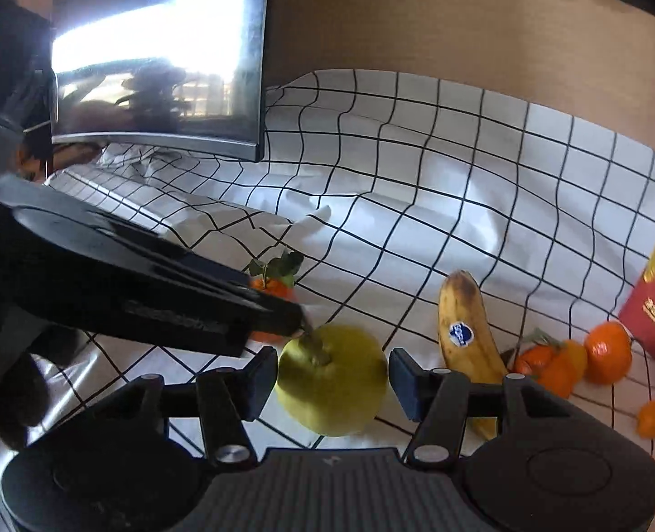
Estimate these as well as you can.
**Calculate the distance from the point at (238,289) to the point at (336,202).
A. 5 in B. 9 in C. 15 in**
B.

**The point at (323,16): how much farther than the point at (437,25)?
A. 2 in B. 1 in**
A.

**What distance separates the point at (415,247) from the camera?
A. 6 in B. 11 in C. 23 in D. 45 in**
B.

**Which of the point at (402,136) and the point at (238,289) is the camera farther from?
A. the point at (238,289) B. the point at (402,136)**
B.

**Camera-to-point at (336,202) range?
A. 13 in B. 9 in**
A.

**the depth at the point at (299,90)?
A. 8 in B. 14 in**
B.

**How far is the point at (402,136) to the point at (323,16)?
A. 4 in B. 1 in C. 7 in D. 2 in**
C.

